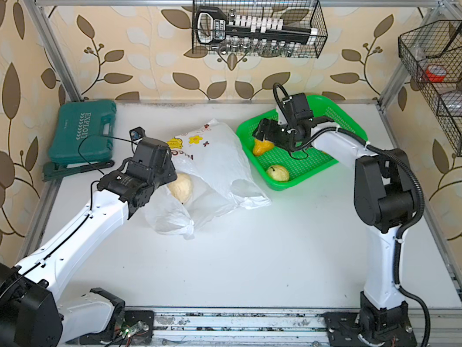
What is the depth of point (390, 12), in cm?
99.0
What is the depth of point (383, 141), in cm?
114.0
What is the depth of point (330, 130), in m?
0.708
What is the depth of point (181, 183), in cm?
94.5
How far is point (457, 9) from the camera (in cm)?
88.5
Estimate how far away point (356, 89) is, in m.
1.223
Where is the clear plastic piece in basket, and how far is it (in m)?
(457, 101), 0.814 m
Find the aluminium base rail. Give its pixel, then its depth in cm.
(181, 341), 74.4 cm
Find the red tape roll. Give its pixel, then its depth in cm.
(436, 73), 82.7 cm
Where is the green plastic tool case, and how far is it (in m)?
(83, 132), 1.082 m
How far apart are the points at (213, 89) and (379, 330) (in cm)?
88.1
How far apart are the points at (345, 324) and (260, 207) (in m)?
0.339
